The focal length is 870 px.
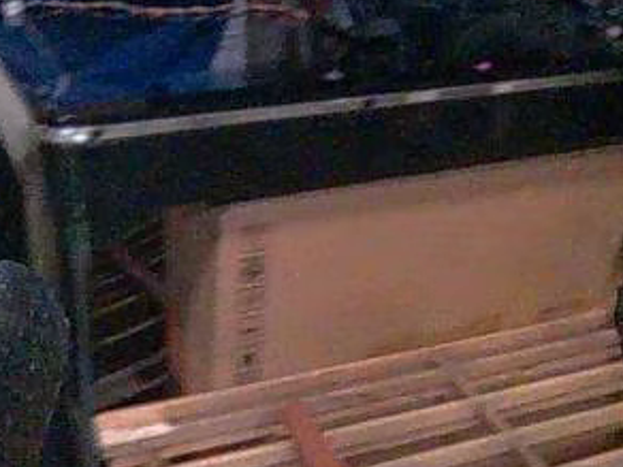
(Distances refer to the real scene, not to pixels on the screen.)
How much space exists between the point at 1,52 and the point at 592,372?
1.853ft

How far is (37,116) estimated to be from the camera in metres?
0.582

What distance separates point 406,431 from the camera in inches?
26.93

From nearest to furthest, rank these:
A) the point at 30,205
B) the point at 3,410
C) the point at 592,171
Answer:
the point at 3,410, the point at 30,205, the point at 592,171

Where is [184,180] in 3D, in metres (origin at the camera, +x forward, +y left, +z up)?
(0.629, 0.091, 0.039)

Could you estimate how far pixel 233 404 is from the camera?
680 millimetres

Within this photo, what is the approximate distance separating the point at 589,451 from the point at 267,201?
318 millimetres

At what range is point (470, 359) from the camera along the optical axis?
768 mm

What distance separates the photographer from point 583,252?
0.895 m

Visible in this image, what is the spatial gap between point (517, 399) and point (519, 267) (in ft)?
0.571

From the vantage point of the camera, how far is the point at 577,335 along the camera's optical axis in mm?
811

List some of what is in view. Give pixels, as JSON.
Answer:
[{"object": "black table", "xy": [436, 90]}]

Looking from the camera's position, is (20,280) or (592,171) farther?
(592,171)

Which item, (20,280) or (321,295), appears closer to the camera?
(20,280)

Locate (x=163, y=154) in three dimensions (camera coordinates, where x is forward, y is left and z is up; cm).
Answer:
(61.1, 10.4, 5.6)

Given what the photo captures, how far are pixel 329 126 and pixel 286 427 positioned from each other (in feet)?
0.760

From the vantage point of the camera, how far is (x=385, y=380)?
0.735 metres

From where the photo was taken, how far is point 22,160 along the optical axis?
2.050ft
